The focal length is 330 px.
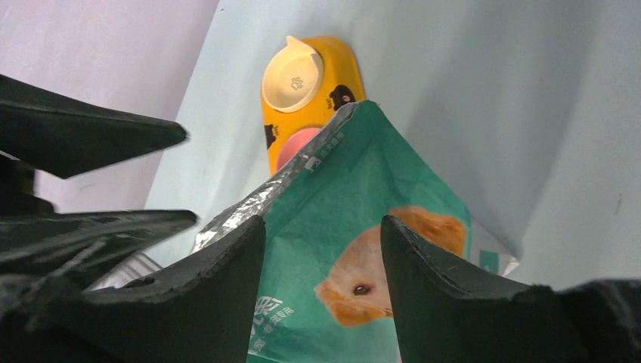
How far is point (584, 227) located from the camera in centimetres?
38.3

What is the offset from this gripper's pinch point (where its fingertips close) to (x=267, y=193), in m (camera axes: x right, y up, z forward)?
(-0.028, 0.012, 0.018)

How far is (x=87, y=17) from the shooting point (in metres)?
0.643

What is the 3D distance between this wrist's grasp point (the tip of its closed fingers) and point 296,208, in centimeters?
2.8

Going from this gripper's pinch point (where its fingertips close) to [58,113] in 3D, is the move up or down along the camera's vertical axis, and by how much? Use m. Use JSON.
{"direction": "up", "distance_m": 0.049}

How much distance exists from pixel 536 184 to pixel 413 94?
0.220 metres

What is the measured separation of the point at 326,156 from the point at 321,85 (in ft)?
1.372

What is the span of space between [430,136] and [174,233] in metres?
0.421

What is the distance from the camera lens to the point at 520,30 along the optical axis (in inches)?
18.07

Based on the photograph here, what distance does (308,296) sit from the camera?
0.693 ft

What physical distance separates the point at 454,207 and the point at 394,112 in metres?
0.342

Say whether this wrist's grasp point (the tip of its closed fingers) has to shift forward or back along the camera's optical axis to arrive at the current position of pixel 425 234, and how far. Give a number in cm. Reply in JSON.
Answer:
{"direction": "forward", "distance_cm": 6.2}

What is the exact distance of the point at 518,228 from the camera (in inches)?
16.33

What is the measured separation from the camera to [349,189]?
7.07 inches

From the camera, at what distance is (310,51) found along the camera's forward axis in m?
0.579

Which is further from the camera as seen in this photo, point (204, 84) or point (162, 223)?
point (204, 84)

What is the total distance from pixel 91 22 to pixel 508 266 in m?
0.859

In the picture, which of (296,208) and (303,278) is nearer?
(296,208)

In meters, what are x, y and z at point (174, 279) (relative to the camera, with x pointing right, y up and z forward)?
(-0.036, -0.024, 0.079)

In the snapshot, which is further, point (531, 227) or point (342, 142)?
point (531, 227)

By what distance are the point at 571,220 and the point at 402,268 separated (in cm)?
39.6

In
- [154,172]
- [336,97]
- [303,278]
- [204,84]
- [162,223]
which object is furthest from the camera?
[154,172]

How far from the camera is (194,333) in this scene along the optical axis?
70mm

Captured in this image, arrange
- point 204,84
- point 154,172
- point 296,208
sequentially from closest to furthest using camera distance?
point 296,208 → point 204,84 → point 154,172

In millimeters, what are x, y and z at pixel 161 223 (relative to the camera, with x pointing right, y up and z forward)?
(-74, -19, 147)

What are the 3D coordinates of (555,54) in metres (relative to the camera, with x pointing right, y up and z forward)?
(0.312, 0.170, 0.431)

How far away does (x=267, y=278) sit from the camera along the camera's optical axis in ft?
0.642
